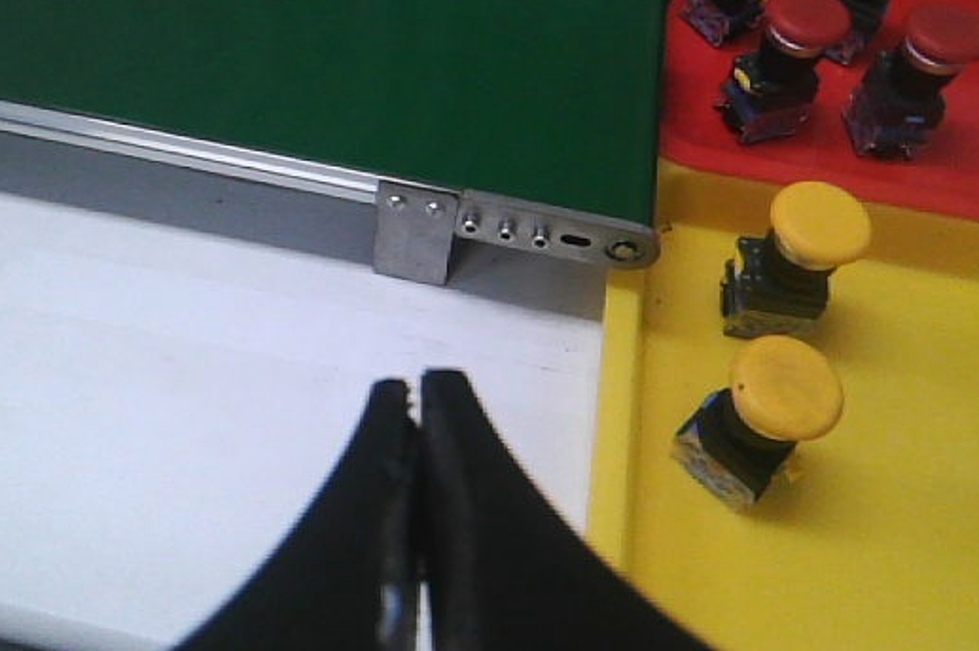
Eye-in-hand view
How far left or right of the fingertips is the yellow button @ (784, 385)? Measure in cm. No need to be exact.
Estimate: 12 centimetres right.
which closer to fingertip, the yellow tray @ (881, 561) or the small metal bracket @ (413, 216)
It would be the small metal bracket.
Give the along-axis distance from the fingertip plane to the yellow button @ (784, 385). Measure in cm. No need to be exact.
Roughly 18 centimetres ahead of the tips.
